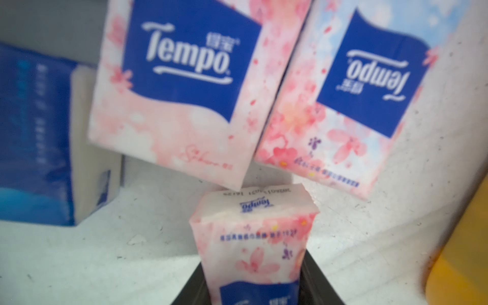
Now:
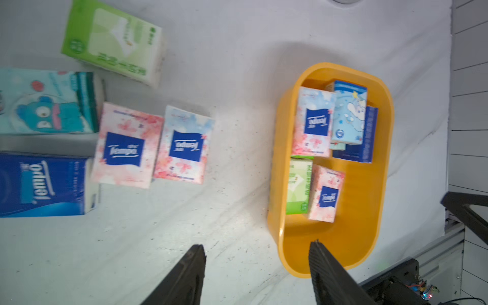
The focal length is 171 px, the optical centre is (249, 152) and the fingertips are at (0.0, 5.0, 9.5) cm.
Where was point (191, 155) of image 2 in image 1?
[378, 112]
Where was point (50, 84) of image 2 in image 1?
out of view
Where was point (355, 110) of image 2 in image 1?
out of view
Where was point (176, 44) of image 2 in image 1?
out of view
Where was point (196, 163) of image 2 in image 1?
[381, 141]
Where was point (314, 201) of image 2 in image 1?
out of view
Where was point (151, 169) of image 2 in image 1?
[256, 134]
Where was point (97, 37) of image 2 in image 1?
out of view
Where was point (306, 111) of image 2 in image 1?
out of view
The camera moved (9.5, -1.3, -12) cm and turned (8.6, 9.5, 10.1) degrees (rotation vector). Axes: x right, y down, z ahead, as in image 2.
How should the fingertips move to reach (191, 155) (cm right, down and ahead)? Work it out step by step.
Match in image 1: (378, 112)
Lens distortion: small
Corrected for the turn = (378, 112) rotated by (-8.6, -9.5, -10.1) degrees = (330, 124)
Parallax in x = 330 - 191 = 139 px
Pixels from centre = 330 - 249 = 81 px
Depth = (focal length * move right - pixels from centre * move ahead) / parallax = (171 * 9.5 - 81 * (-12)) / 139 = (1624.5 - (-972)) / 139 = 2596.5 / 139 = 18.7 cm
Right of the camera = (x - centre x) * depth / focal length = (191 - 249) * 18.7 / 171 = -6.3 cm
Down from the camera = (y - centre y) * depth / focal length = (155 - 152) * 18.7 / 171 = 0.3 cm
From the fingertips = (right, down, depth) - fingertips = (-6.3, 0.3, 18.7) - (0.0, 5.0, 9.5) = (-6.3, -4.7, 9.2) cm
Is that point where the fingertips would close? no
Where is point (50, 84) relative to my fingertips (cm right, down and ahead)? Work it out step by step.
Match in image 1: out of view, so can't triangulate
Estimated depth ≈ 14.5 cm
Right of the camera ≈ -16.9 cm
Down from the camera ≈ -5.4 cm
From the fingertips = (right, down, depth) - fingertips = (-16.9, -5.4, 14.5) - (0.0, 5.0, 9.5) = (-16.9, -10.4, 5.0) cm
Is that point where the fingertips would close? no
